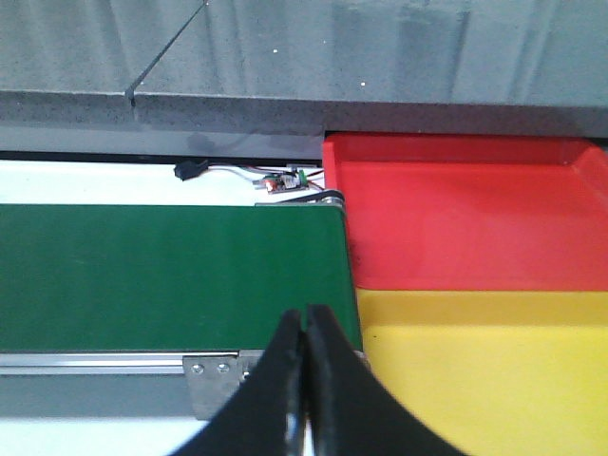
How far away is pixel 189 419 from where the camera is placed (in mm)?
327

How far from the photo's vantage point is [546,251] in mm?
461

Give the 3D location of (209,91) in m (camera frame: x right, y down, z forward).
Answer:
(-0.105, -0.143, 0.535)

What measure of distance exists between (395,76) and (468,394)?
0.39 meters

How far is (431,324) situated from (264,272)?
0.15 meters

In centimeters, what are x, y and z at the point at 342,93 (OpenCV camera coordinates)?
(4.8, -14.2, 54.0)

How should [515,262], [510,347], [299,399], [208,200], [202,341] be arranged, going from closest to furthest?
[299,399] → [202,341] → [510,347] → [515,262] → [208,200]

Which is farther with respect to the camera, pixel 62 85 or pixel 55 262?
pixel 62 85

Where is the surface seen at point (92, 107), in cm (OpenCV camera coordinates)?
(-23.5, -12.3, 53.2)

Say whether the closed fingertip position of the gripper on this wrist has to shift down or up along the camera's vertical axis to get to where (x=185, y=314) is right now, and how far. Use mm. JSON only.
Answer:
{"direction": "down", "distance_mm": 32}

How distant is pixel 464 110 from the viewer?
529mm

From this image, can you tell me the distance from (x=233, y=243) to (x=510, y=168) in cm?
38.3

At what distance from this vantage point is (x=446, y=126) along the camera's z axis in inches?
21.36

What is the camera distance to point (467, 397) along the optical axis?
1.111ft

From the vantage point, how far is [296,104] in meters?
0.53

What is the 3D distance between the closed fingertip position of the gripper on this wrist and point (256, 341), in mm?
184

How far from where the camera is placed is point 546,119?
53.4 cm

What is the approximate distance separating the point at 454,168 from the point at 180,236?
1.171 ft

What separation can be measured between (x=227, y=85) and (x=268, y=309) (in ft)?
1.07

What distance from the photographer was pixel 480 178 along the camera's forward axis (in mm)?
561

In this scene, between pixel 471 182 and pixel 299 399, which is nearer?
pixel 299 399

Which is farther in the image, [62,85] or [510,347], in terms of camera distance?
[62,85]

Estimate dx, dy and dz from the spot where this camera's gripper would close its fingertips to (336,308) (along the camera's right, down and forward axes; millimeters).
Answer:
(21, 30, 198)

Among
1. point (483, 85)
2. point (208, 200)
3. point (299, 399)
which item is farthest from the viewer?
point (483, 85)

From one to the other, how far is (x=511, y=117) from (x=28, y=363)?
1.687 feet

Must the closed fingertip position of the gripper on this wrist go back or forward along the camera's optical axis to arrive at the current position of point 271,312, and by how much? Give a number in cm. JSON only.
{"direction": "forward", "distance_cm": 19.4}

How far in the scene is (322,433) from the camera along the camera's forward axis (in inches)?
2.90
